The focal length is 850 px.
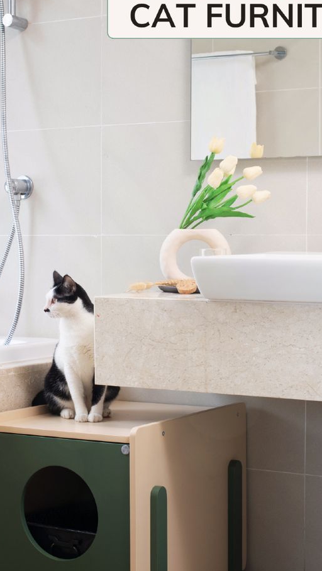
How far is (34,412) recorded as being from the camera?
85.7 inches

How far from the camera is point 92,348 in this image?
2.09 meters

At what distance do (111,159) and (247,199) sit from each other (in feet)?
1.40

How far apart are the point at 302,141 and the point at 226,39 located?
350 mm

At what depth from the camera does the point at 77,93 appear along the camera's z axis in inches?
97.5

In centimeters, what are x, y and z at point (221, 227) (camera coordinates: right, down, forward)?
(16, -16, 228)

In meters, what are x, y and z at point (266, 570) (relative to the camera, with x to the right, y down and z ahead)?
(0.28, 0.75, 2.24)

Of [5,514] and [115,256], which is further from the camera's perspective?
[115,256]

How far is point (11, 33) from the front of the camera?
2573mm

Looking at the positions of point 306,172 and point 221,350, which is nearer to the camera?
point 221,350

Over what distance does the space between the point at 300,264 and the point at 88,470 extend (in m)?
0.71

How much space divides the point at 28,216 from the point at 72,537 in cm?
100

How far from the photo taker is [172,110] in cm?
233

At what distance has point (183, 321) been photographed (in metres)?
1.79

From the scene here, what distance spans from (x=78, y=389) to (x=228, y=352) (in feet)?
1.62

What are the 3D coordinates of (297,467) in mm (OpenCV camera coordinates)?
(355, 472, 2206)

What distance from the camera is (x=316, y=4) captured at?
221 centimetres

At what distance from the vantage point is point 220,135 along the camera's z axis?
2243mm

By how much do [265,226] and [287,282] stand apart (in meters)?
0.66

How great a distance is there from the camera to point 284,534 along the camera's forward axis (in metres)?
2.22
